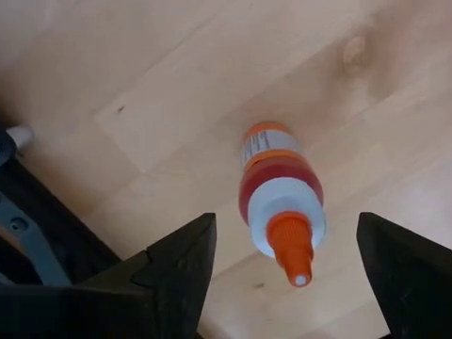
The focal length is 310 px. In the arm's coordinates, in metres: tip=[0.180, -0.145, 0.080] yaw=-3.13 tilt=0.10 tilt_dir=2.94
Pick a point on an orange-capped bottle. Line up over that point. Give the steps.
Orange-capped bottle: pixel (277, 192)
Where the gripper would land: (277, 226)
Gap right in the image ~ 0.000 m
Gap up in the image ~ 0.011 m
Image right, in the arm's axes = (cos(yaw), sin(yaw)) = (cos(-3.13), sin(-3.13)) = (-1.000, -0.012)
Image up, in the arm's axes = (-sin(yaw), cos(yaw)) = (0.012, -1.000)
Move = gap right * image right + gap up * image up = 0.000 * (-1.000, -0.012) + 0.011 * (0.012, -1.000) = (0.000, -0.011) m
New position = tip + move = (0.180, -0.145) + (0.000, -0.011) = (0.180, -0.156) m
Length of the move = sqrt(0.000**2 + (-0.011)**2) = 0.011 m
Already lined up (within 0.02 m)? 0.011 < 0.02, so yes
